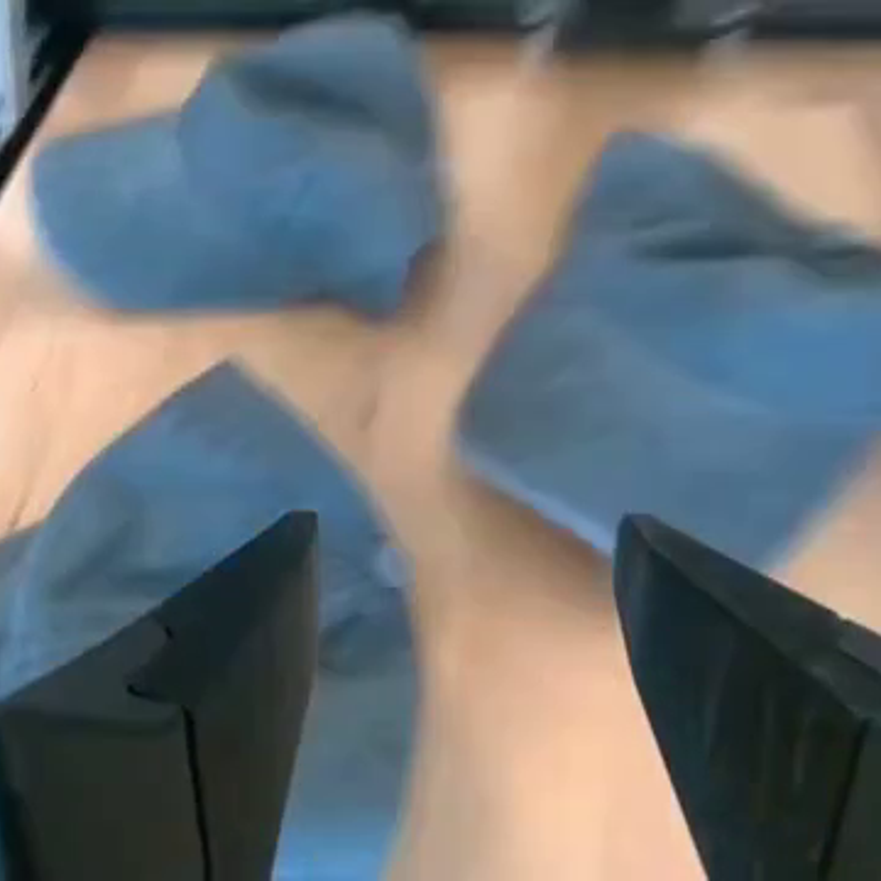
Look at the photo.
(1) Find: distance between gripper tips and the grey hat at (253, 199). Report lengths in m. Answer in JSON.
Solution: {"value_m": 0.290}
